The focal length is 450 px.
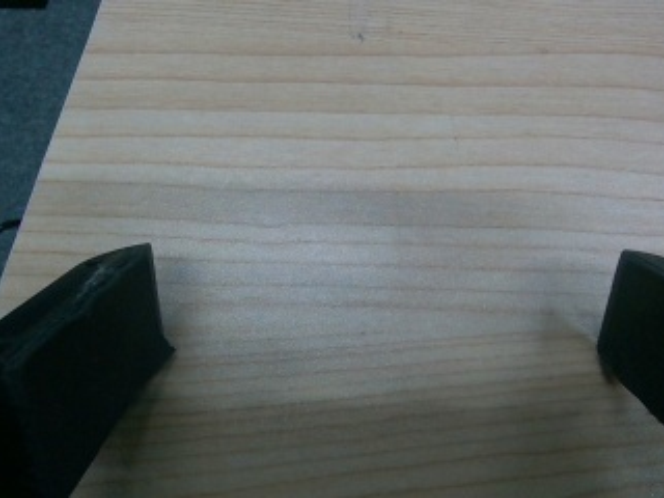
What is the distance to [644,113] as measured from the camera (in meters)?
0.12

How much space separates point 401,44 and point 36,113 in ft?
3.31

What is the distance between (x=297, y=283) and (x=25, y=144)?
3.256ft

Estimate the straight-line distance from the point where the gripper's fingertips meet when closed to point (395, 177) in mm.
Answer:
27

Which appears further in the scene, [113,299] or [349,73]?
[349,73]

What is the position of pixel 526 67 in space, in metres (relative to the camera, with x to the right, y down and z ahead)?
(0.057, -0.053, 0.131)

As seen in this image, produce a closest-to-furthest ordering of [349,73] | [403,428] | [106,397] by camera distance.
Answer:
[106,397] → [403,428] → [349,73]

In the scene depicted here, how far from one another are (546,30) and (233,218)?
0.368 feet

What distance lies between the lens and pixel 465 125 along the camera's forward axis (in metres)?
0.12

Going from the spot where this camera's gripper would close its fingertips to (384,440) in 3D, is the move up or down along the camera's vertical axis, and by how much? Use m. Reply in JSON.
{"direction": "down", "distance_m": 0.031}

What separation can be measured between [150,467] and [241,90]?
0.10 meters

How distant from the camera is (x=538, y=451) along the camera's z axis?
0.290ft

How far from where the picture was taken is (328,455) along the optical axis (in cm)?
8.9

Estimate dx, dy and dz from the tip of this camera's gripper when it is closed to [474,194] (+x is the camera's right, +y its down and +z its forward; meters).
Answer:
(0.025, -0.021, 0.000)

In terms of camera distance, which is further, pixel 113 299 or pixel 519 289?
pixel 519 289

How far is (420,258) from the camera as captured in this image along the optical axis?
10.6cm

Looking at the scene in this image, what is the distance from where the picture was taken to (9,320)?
0.06 metres

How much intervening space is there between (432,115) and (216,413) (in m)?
0.09

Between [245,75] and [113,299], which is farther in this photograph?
[245,75]

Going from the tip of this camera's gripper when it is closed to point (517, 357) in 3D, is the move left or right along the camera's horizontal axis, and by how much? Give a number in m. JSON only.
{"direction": "right", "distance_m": 0.029}

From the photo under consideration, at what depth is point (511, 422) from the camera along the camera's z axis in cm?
9.1

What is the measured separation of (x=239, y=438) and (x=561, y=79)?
12.8 centimetres

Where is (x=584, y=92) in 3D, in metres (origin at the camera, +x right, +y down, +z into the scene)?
(0.072, -0.045, 0.127)

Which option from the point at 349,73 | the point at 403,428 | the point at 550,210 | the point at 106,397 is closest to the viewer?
the point at 106,397

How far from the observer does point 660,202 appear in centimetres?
11.1

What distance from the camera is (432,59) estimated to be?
133 millimetres

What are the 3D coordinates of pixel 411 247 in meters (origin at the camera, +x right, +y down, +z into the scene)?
(0.019, 0.000, 0.107)
